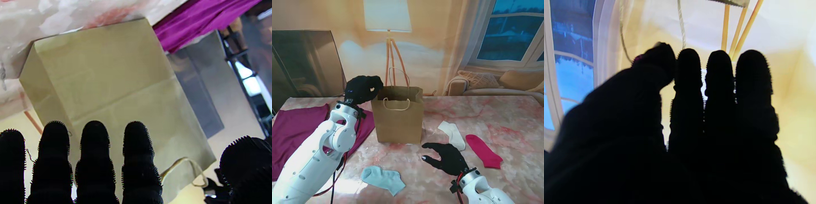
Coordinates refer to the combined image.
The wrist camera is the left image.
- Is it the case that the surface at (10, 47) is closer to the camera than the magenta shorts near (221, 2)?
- yes
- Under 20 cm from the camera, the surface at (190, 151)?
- no
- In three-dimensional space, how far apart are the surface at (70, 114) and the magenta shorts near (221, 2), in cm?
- The distance is about 40.7 cm.
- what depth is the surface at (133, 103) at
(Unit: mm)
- About 307 mm.
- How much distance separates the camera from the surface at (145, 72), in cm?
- 34.5 cm or so.
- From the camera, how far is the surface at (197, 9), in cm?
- The camera is 44.2 cm from the surface at (197, 9).
